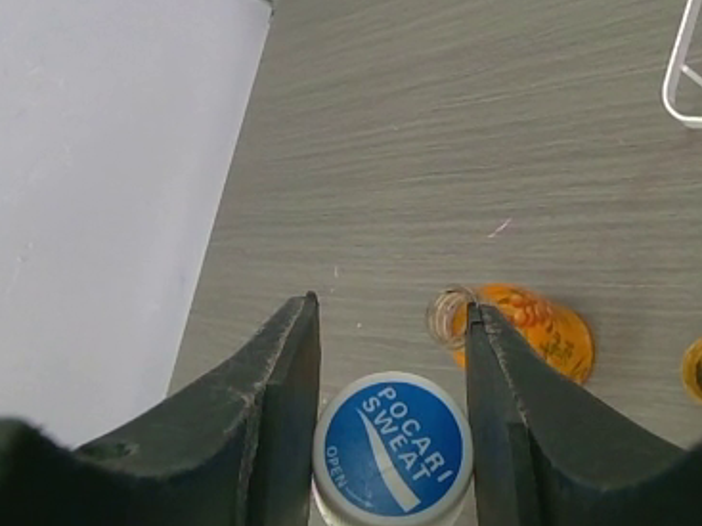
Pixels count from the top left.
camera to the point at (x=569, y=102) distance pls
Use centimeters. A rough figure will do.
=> It's roughly 55 centimeters from the lens.
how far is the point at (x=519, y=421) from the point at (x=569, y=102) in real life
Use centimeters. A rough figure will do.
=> Around 51 centimeters.
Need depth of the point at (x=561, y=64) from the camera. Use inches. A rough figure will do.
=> Estimated at 22 inches.
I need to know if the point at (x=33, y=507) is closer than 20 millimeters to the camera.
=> no
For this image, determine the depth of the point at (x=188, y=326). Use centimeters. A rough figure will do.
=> The point at (x=188, y=326) sits about 87 centimeters away.
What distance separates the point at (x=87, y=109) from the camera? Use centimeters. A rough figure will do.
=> About 86 centimeters.
